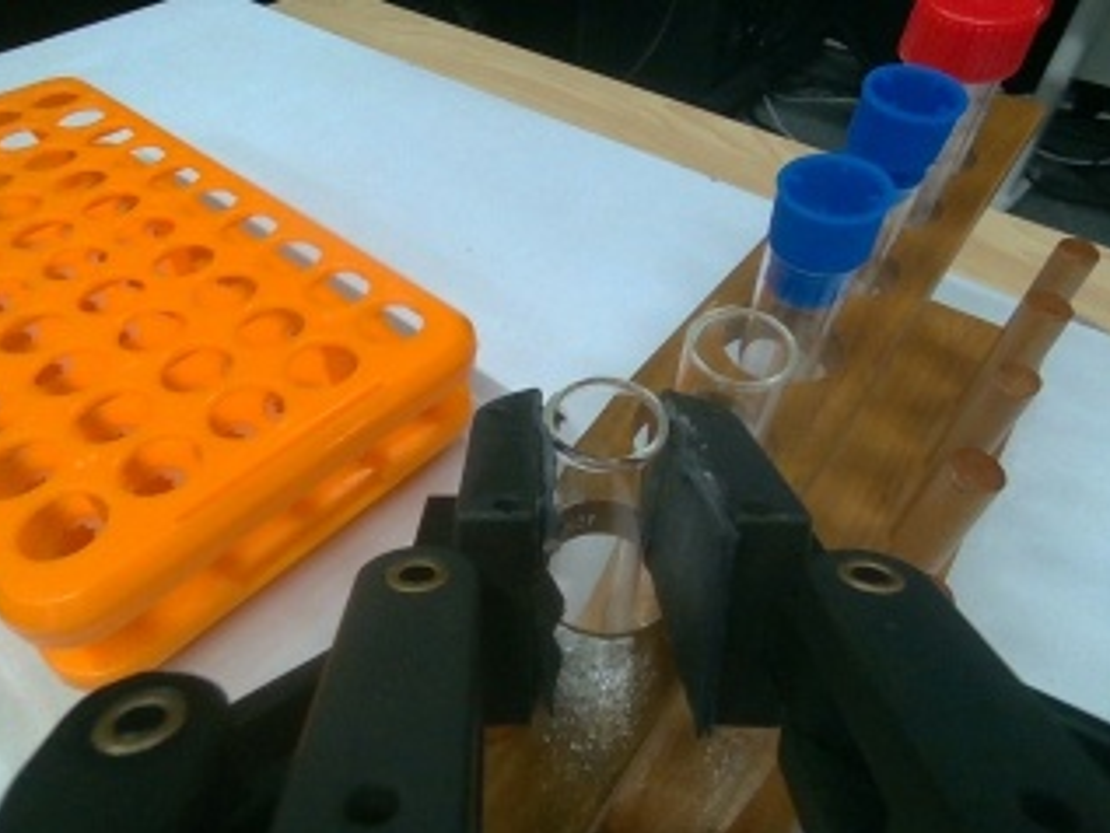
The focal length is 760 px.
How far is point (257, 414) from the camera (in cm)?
18.1
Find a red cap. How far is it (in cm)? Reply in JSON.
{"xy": [971, 54], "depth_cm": 13.3}
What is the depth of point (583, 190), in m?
0.337
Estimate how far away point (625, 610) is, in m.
0.093
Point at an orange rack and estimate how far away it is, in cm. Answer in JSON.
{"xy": [152, 379], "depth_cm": 18.6}
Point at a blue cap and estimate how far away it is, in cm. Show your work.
Pixel: (915, 99)
Edge pixels: (863, 95), (944, 143)
Span in the image = √((944 − 863)² + (143 − 95)²) = 94 px
Physical span ≈ 1.5 cm
Depth = focal length × physical span ÷ span in the image = 760 × 1.5 ÷ 94 = 12.1 cm
